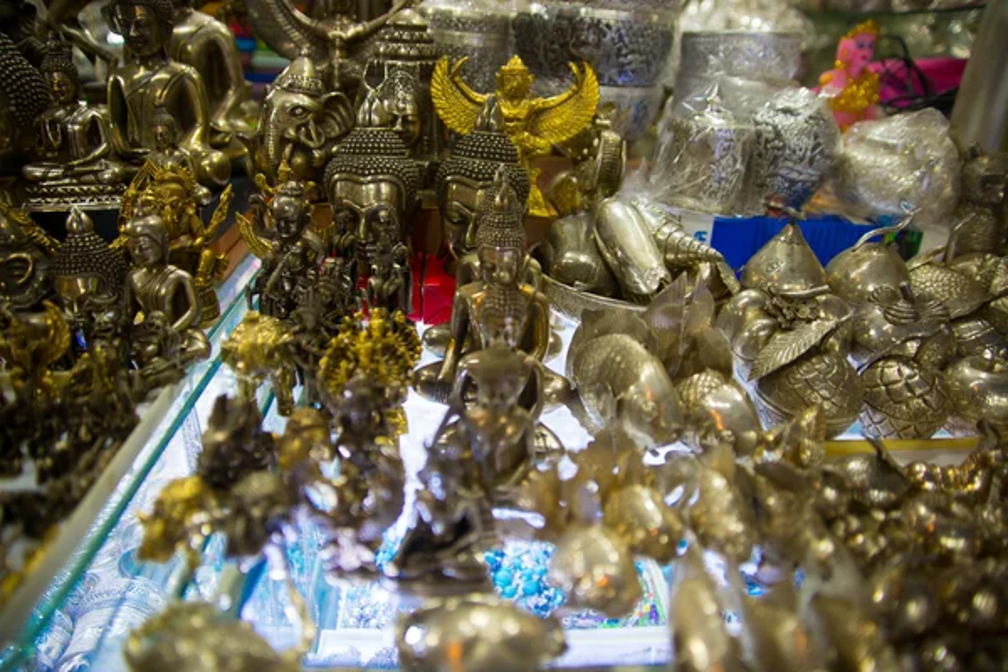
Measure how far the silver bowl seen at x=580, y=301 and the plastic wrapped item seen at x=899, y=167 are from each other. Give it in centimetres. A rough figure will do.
Roughly 25 cm in a straight line.

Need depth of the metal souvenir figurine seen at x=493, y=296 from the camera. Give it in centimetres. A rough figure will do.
Around 43 cm.

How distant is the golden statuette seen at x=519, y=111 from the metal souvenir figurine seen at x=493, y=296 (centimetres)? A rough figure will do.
Roughly 21 cm in a straight line.

